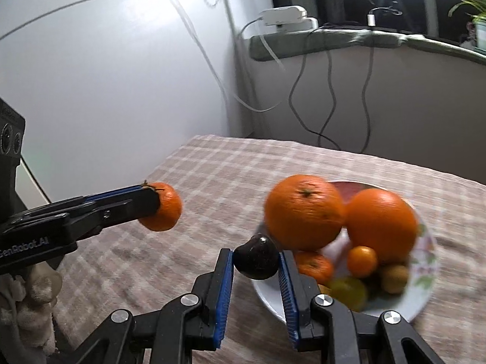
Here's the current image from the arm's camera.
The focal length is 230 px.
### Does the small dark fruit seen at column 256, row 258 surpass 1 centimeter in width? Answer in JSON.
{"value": true}

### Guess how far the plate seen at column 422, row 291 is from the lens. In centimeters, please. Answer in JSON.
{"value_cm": 13.6}

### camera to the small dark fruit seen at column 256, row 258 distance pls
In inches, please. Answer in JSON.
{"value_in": 4.4}

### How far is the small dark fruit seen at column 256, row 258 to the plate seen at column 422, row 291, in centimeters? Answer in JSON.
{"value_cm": 14.3}

